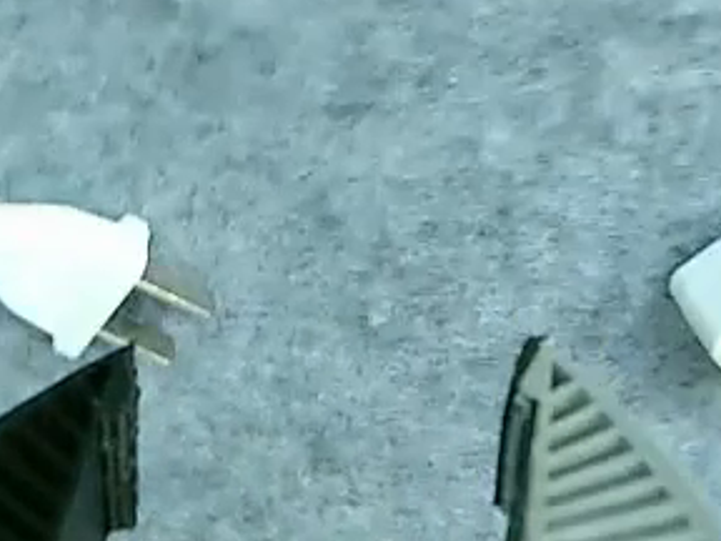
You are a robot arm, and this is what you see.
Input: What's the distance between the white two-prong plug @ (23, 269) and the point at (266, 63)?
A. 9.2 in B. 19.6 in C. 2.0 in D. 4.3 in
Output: C
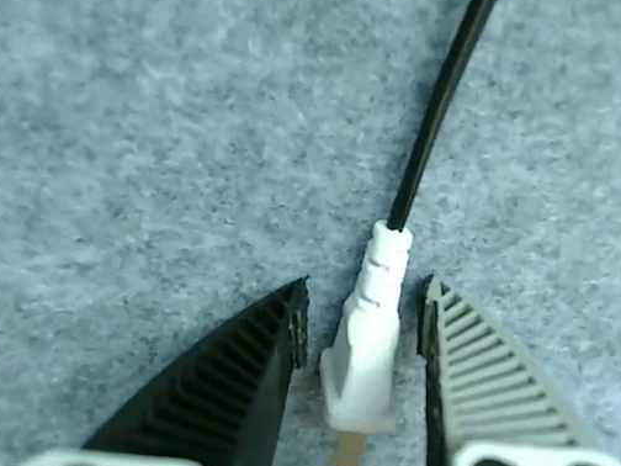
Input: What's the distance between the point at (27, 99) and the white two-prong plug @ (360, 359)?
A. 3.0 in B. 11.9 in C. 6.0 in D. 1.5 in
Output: A
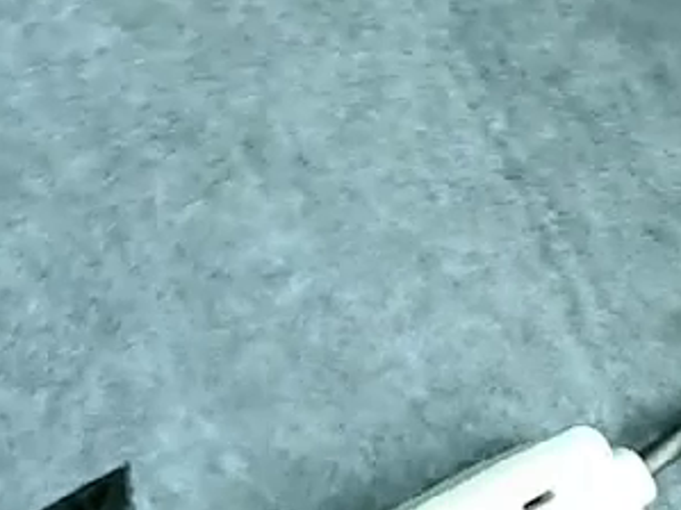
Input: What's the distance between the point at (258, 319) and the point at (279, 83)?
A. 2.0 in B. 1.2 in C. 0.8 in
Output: A
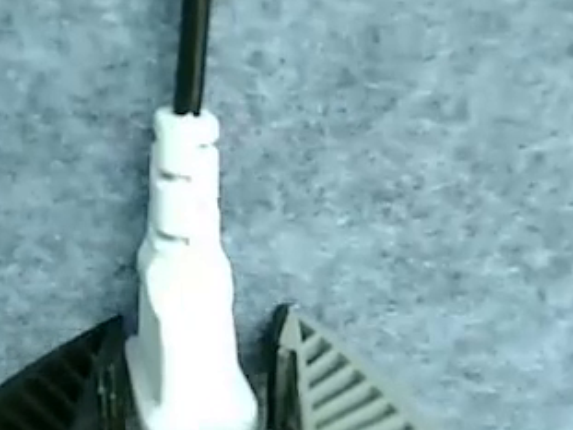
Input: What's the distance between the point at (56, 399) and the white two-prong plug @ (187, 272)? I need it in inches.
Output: 0.9 in
